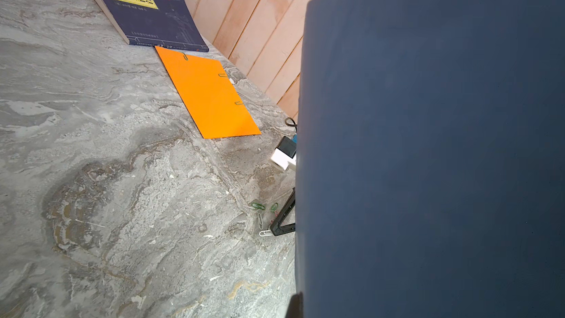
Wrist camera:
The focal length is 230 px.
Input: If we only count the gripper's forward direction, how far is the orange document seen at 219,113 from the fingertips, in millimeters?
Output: Roughly 403 mm
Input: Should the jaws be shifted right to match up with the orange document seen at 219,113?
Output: No
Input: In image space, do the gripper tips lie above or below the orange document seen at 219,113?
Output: Below
